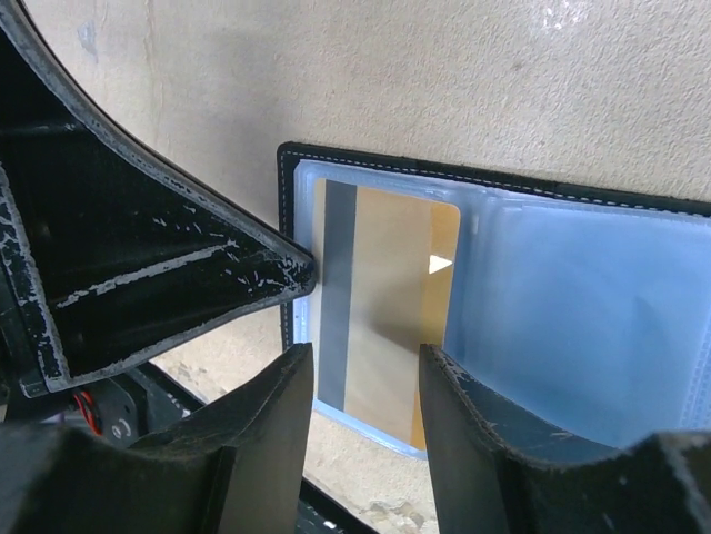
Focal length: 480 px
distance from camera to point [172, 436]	7.4 cm
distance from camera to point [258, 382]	10.5 cm
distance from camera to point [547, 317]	13.4 cm
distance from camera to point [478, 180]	13.8 cm
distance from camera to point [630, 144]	11.3 cm
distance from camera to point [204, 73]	19.2 cm
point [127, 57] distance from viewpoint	21.8 cm
